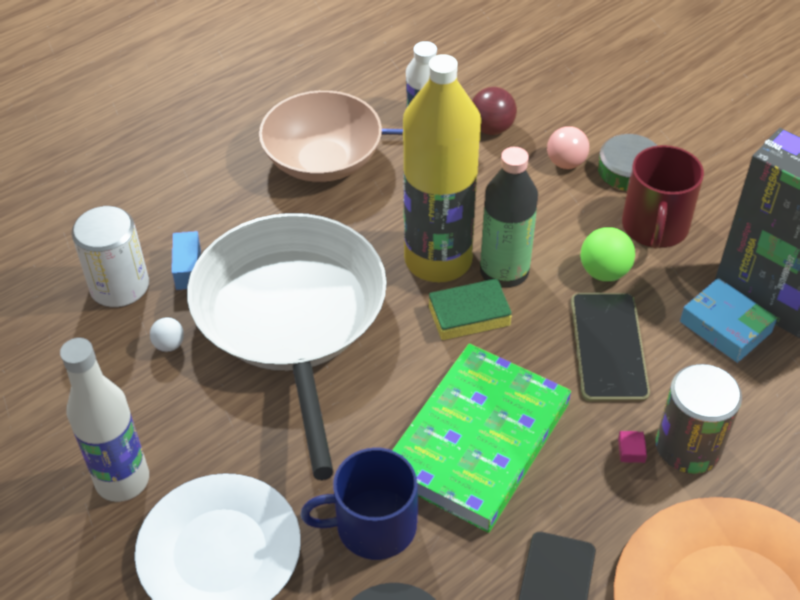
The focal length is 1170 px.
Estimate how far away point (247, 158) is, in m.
1.628
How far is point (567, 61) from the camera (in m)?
1.760
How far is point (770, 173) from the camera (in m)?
1.291
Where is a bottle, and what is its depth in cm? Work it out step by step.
Pixel: (509, 221)
Edges: (483, 215), (535, 219)
Size in the image = sqrt((535 - 483)^2 + (219 - 215)^2) = 52 px
Real size: about 6.2 cm
Depth = focal length * real size / size in the image = 1170 * 6.2 / 52 = 139.5 cm
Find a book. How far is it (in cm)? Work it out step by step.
Pixel: (481, 435)
Edges: (427, 402), (530, 465)
Size in the image = sqrt((530 - 427)^2 + (465 - 402)^2) = 121 px
Real size: about 13.7 cm
Depth = focal length * real size / size in the image = 1170 * 13.7 / 121 = 132.5 cm
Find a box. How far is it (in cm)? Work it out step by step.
Pixel: (728, 320)
Edges: (696, 297), (759, 341)
Size in the image = sqrt((759 - 696)^2 + (341 - 297)^2) = 77 px
Real size: about 9.1 cm
Depth = focal length * real size / size in the image = 1170 * 9.1 / 77 = 138.3 cm
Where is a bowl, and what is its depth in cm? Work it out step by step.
Pixel: (320, 135)
Edges: (260, 136), (379, 136)
Size in the image = 379 - 260 = 119 px
Real size: about 16.3 cm
Depth = focal length * real size / size in the image = 1170 * 16.3 / 119 = 160.3 cm
